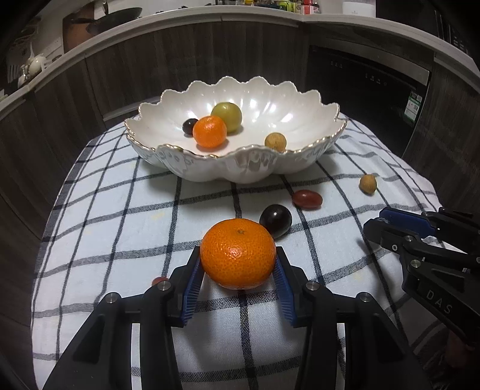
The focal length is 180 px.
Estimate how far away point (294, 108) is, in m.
0.266
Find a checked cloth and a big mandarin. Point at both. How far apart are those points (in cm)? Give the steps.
Checked cloth: pixel (125, 221), depth ≈ 16.5 cm
Big mandarin: pixel (237, 249), depth ≈ 9.6 cm
Difference across the image ≈ 11.5 cm
Depth difference = 16.5 - 9.6 = 6.9 cm
Straight-line distance = √(difference across the image² + depth difference²) = √(11.5² + 6.9²) = 13.4 cm
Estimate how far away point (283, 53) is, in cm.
61.6
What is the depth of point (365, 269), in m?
0.123
